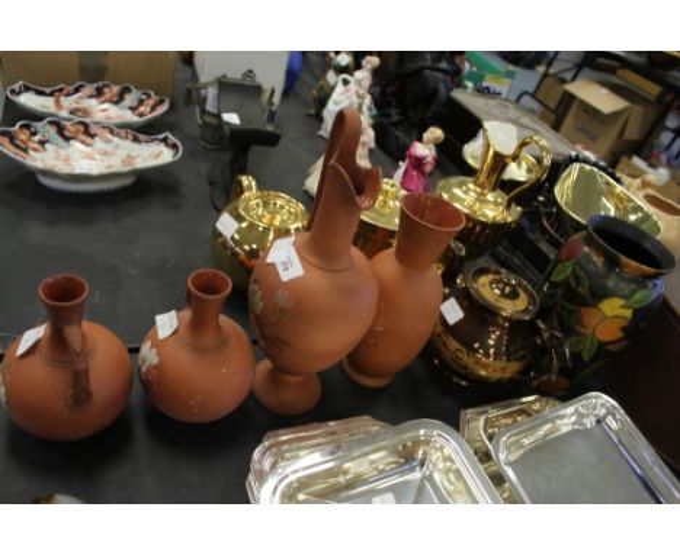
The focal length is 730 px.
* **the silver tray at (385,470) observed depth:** 71.7 cm.
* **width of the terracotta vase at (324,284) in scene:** 11.5 cm.
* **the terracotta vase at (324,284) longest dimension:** 28.5 cm.
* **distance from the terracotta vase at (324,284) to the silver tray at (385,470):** 19.7 cm.
